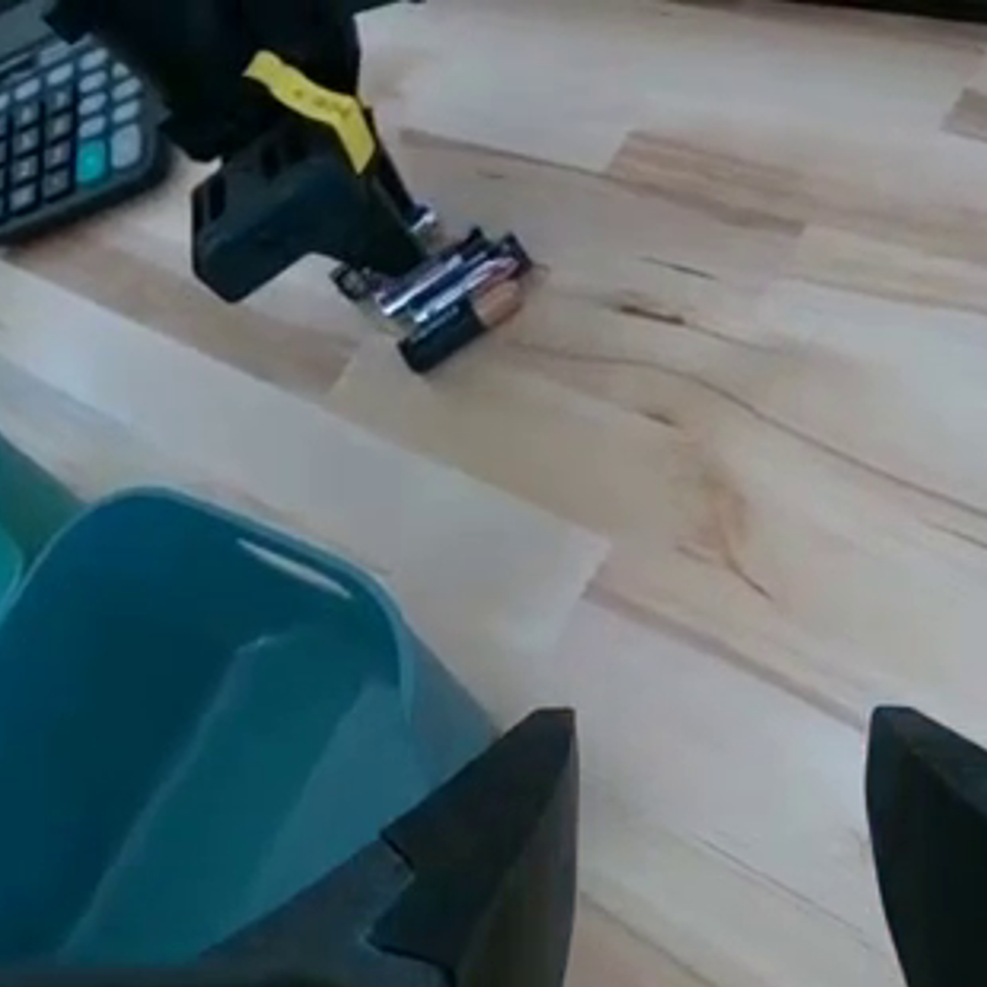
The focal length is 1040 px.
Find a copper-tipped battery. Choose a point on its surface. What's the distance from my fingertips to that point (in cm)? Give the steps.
Where the fingertips would meet: pixel (718, 762), depth ≈ 10.9 cm
Copper-tipped battery: pixel (488, 307), depth ≈ 38.8 cm
Ahead = object depth - fingertip depth = 38.8 - 10.9 = 27.9 cm
Right of the fingertips ≈ -5.9 cm
Down from the fingertips ≈ -12.2 cm
Distance = √(ahead² + right² + down²) = √(27.9² + (-5.9)² + (-12.2)²) = 31.0 cm
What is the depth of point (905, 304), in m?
0.334
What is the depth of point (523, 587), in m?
0.341
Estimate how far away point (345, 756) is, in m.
0.332
